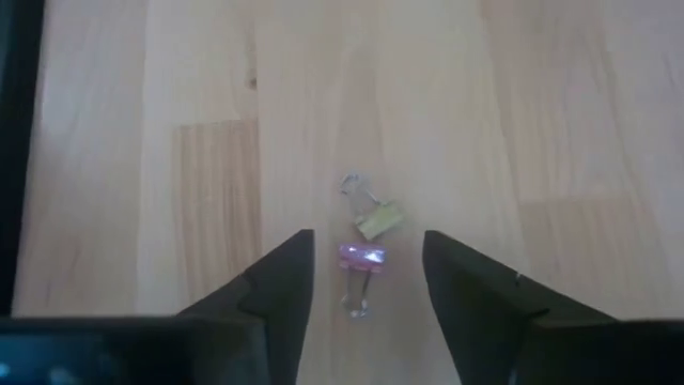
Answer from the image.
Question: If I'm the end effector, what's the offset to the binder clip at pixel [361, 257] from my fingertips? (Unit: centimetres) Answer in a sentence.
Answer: Measured from the fingertips in the gripper frame, the binder clip at pixel [361, 257] lies 0.4 centimetres left, 0.5 centimetres down and 0.5 centimetres forward.

